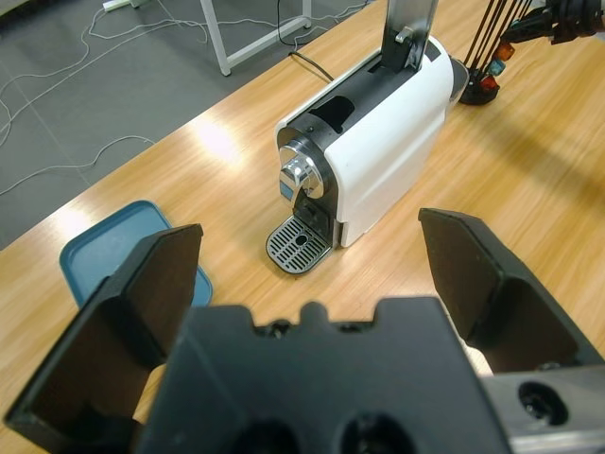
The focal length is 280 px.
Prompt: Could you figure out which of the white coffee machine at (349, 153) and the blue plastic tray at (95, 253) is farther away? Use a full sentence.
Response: Looking at the white coffee machine at (349, 153) and the blue plastic tray at (95, 253), the one further back is the blue plastic tray.

